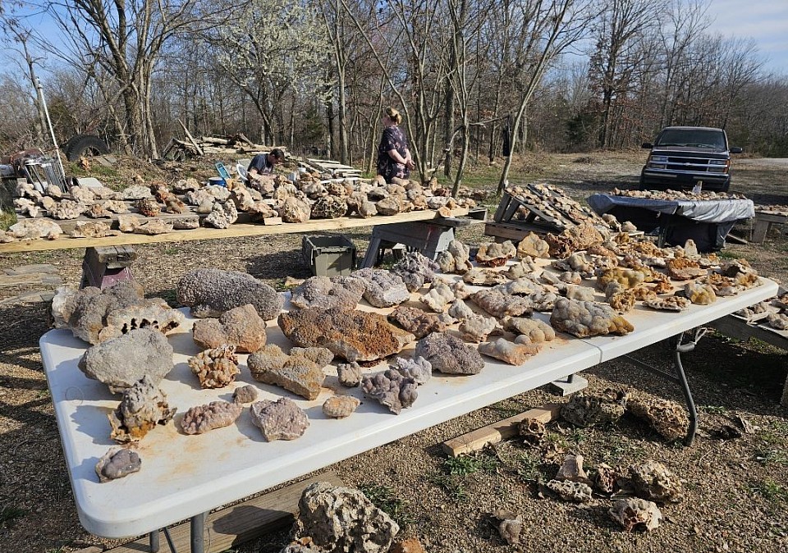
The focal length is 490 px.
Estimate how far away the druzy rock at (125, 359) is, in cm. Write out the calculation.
Opposite edges: (80, 370), (173, 349)
True size ≈ 27.9 cm
Apparent size = √((173 − 80)² + (370 − 349)²) = 95 px
Depth = focal length × true size ÷ apparent size = 490 × 27.9 ÷ 95 = 143.9 cm
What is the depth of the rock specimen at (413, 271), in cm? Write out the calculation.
Opposite edges: (406, 253), (431, 282)
True size ≈ 20.5 cm
Apparent size = √((431 − 406)² + (282 − 253)²) = 38 px
Depth = focal length × true size ÷ apparent size = 490 × 20.5 ÷ 38 = 264.3 cm
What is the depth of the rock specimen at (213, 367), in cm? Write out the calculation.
Opposite edges: (188, 364), (238, 364)
True size ≈ 16.0 cm
Apparent size = 238 − 188 = 50 px
Depth = focal length × true size ÷ apparent size = 490 × 16.0 ÷ 50 = 156.8 cm
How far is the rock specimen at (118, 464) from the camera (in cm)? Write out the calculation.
Opposite edges: (95, 472), (139, 454)
True size ≈ 10.9 cm
Apparent size = √((139 − 95)² + (472 − 454)²) = 48 px
Depth = focal length × true size ÷ apparent size = 490 × 10.9 ÷ 48 = 111.3 cm
